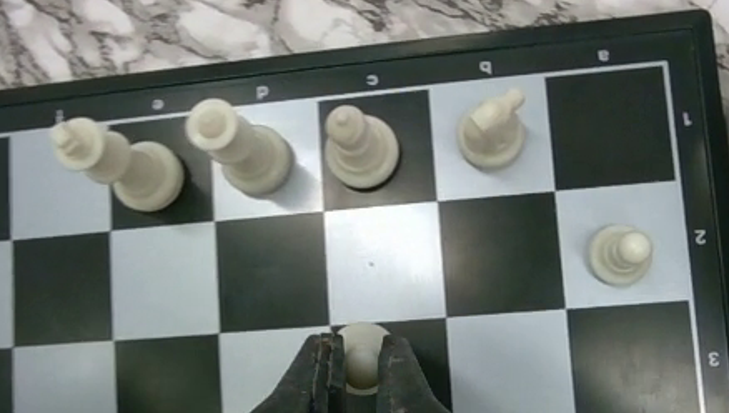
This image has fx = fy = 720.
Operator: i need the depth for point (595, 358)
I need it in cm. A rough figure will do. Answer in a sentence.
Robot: The depth of point (595, 358) is 18 cm.
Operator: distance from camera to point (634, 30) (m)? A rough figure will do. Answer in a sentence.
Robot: Seen from the camera, point (634, 30) lies at a depth of 0.20 m.
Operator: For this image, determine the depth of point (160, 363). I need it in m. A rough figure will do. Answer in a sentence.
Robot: Seen from the camera, point (160, 363) lies at a depth of 0.20 m.
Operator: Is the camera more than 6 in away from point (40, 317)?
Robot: Yes
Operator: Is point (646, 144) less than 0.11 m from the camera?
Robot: No
